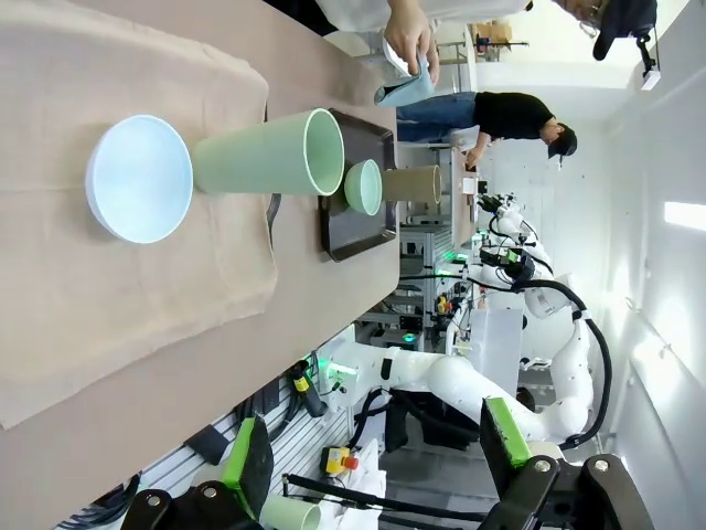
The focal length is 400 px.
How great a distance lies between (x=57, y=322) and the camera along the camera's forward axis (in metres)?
0.29

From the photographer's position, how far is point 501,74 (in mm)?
4106

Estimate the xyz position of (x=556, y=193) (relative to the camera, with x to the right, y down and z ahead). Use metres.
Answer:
(2.693, -1.019, 4.590)

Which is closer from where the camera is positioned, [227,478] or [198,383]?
[227,478]

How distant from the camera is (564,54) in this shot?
3769 mm

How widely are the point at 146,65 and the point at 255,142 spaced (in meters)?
0.16

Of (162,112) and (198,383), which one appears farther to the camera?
(198,383)

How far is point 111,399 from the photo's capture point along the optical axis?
1.219ft

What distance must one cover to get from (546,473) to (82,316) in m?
0.38

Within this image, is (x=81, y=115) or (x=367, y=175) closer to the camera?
(x=81, y=115)

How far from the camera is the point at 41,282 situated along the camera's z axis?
0.28 metres

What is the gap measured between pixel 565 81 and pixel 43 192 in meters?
5.04

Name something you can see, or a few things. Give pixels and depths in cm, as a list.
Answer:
- blue bowl [138,177]: 34.2 cm

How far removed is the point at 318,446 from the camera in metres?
1.14

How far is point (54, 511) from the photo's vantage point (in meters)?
0.27

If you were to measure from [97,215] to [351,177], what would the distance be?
0.59 metres

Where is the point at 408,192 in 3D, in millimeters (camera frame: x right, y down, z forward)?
(150, -194, 942)

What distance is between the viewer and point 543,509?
0.08 meters
